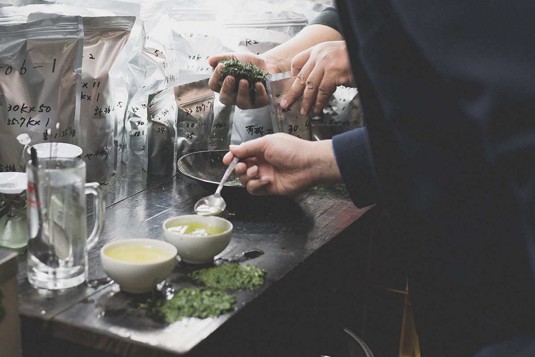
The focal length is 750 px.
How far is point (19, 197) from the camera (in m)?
1.05
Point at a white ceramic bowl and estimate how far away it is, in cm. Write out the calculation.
Pixel: (138, 268)
Edges: (102, 264), (176, 262)
Size in the image = sqrt((176 - 102)^2 + (264 - 262)^2) = 74 px
True size: about 9.6 cm
Depth = focal length * true size / size in the image = 750 * 9.6 / 74 = 97.3 cm
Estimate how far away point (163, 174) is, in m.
1.51
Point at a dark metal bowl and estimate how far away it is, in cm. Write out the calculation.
Pixel: (207, 168)
Edges: (179, 158), (243, 186)
Size in the image = sqrt((243 - 179)^2 + (186 - 158)^2) = 70 px
True size: about 13.5 cm
Depth = focal length * true size / size in the image = 750 * 13.5 / 70 = 144.6 cm
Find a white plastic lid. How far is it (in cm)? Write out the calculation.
Pixel: (56, 150)
Edges: (27, 149), (81, 151)
Size in the image = sqrt((81 - 27)^2 + (151 - 149)^2) = 54 px
True size: about 8.9 cm
Depth = focal length * true size / size in the image = 750 * 8.9 / 54 = 123.6 cm
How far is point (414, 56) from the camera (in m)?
0.86
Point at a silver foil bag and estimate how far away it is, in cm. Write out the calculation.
Pixel: (98, 91)
Edges: (96, 181), (100, 18)
Size in the image = sqrt((100 - 96)^2 + (181 - 18)^2) = 163 px
True size: about 29.8 cm
Depth = focal length * true size / size in the image = 750 * 29.8 / 163 = 137.1 cm
